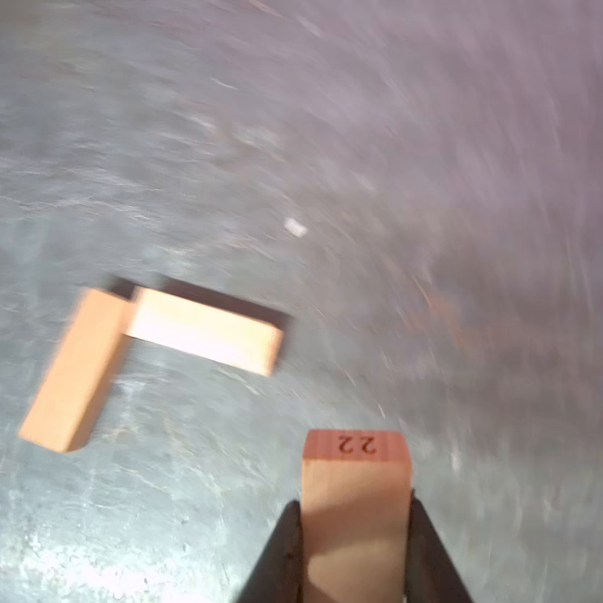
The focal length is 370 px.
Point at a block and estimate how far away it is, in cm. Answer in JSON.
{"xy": [91, 350], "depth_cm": 18.6}
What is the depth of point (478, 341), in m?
0.217
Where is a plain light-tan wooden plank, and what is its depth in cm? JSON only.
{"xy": [203, 330], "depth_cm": 19.2}
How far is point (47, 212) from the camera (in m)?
0.209
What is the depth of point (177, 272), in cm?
21.0
